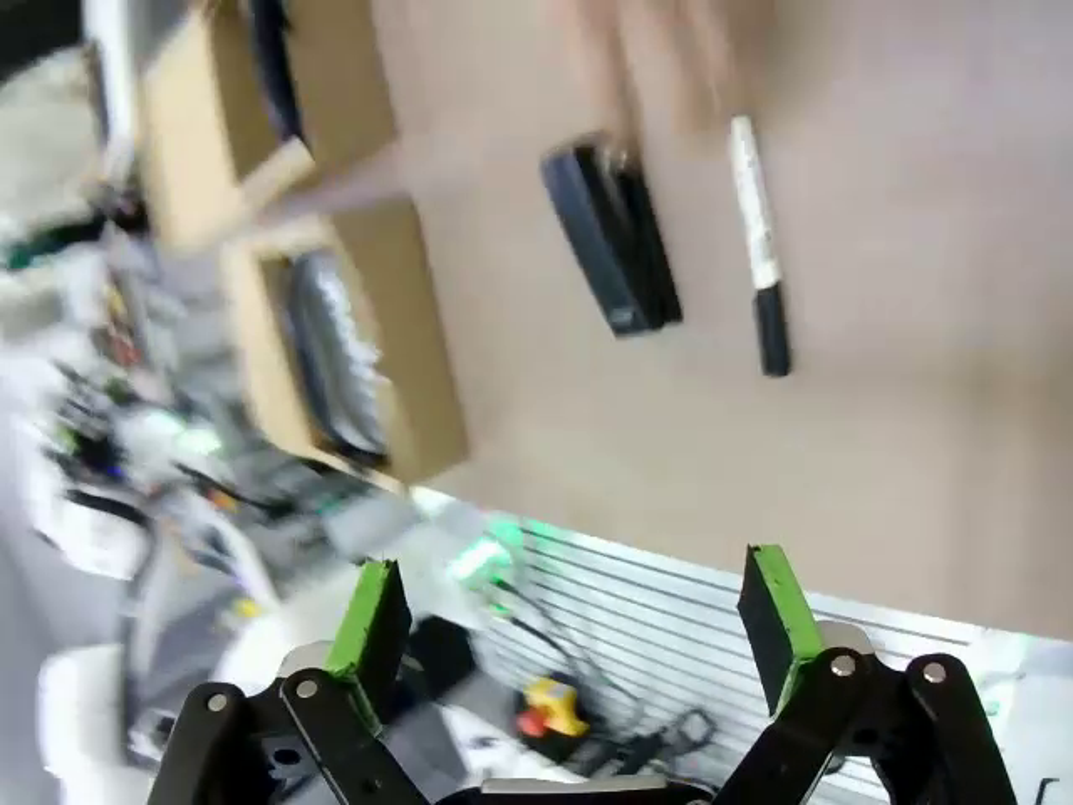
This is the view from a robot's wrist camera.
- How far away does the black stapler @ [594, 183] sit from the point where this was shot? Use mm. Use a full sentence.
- The depth of the black stapler @ [594, 183] is 310 mm.
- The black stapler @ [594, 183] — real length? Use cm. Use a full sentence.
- Judging from the image, the black stapler @ [594, 183] is about 11.3 cm long.
